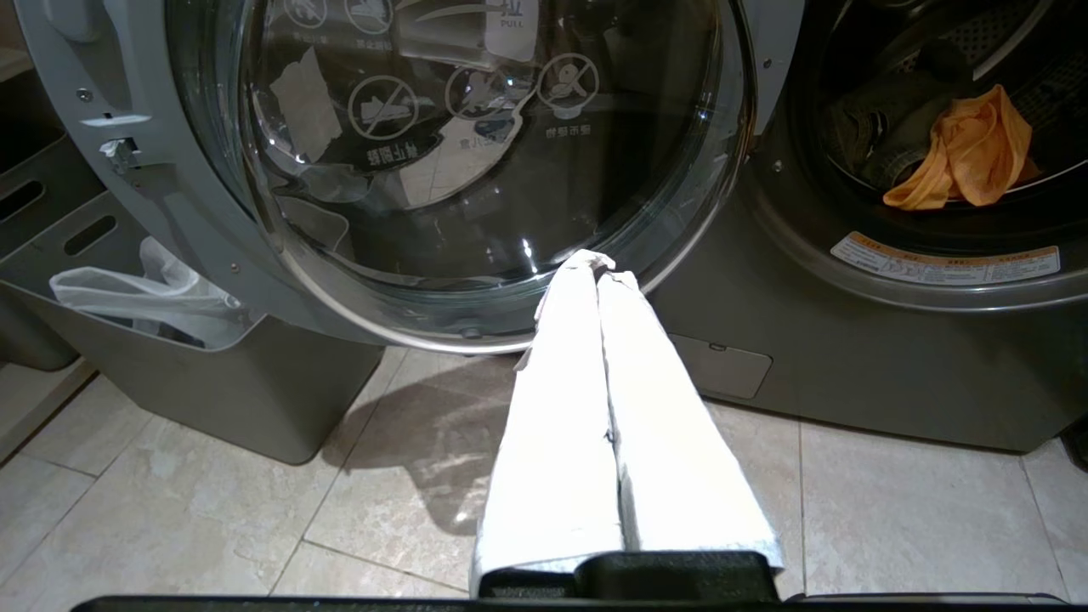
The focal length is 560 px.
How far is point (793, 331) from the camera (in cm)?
76.8
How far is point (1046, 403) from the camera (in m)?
0.767
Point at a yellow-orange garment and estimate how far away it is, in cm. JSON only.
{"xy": [969, 152], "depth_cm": 67.1}
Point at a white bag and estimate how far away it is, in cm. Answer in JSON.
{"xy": [145, 288], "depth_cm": 69.2}
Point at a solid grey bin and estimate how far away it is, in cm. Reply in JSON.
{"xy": [213, 383], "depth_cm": 68.8}
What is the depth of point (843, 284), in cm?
69.0
